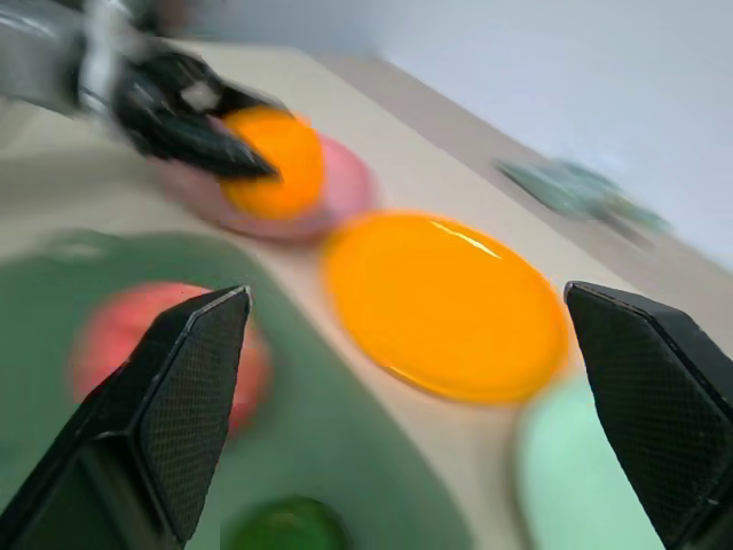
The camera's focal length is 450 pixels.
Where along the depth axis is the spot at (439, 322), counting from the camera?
Around 336 millimetres.
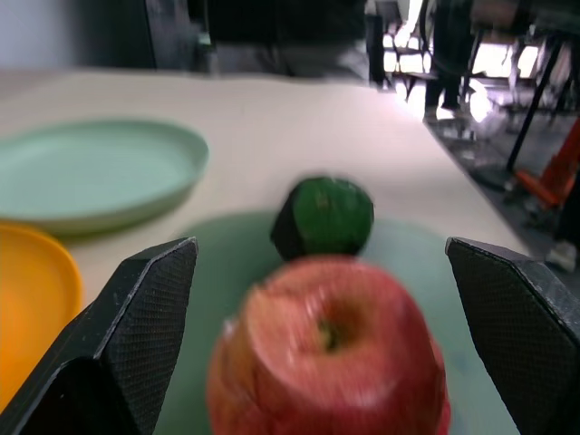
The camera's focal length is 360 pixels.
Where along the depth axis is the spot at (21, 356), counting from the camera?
Around 159 millimetres.
